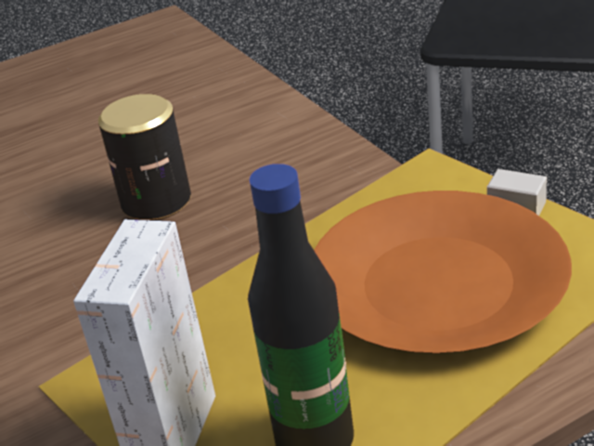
- 100 inches — is the surface at (131, 88) closer than that to the camera?
1) No 2) Yes
- 2) Yes
- What distance separates the surface at (540, 262) from the camera?
1) 33.8 inches 2) 139.9 inches 3) 68.8 inches
- 1) 33.8 inches
- Estimate depth: the bottle at (296, 321).
1) 13.3 inches 2) 25.3 inches
- 2) 25.3 inches
- Which has the larger distance to the camera, the box at (147, 337) or the can at (145, 156)?
1) the can 2) the box
- 1) the can
- What's the spatial distance between the bottle at (296, 321) and the can at (145, 156)?
1) 27.7 inches 2) 14.9 inches 3) 51.6 inches
- 2) 14.9 inches
